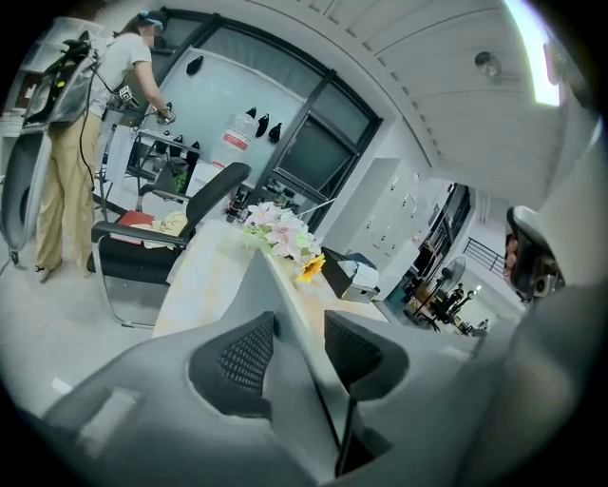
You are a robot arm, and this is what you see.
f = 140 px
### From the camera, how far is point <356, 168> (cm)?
Somewhere near 173.2 cm.

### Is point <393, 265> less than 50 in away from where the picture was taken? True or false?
false

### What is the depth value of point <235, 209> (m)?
About 1.429 m.

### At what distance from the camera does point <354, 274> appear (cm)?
Point <354, 274> sits about 49.0 cm away.

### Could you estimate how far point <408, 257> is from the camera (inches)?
It's about 73.3 in away.

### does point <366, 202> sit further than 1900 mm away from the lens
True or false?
false

